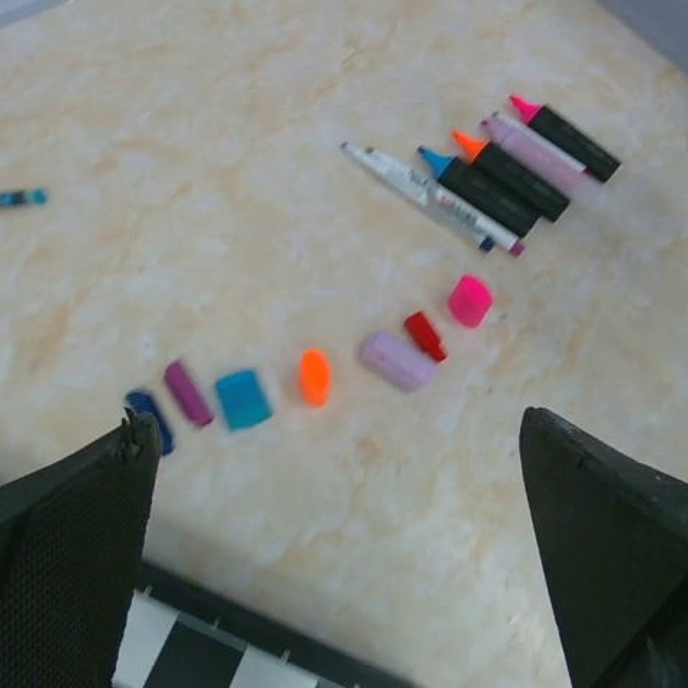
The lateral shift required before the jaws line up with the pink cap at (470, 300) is 78 millimetres right.
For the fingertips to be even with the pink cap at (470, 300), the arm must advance 187 millimetres.
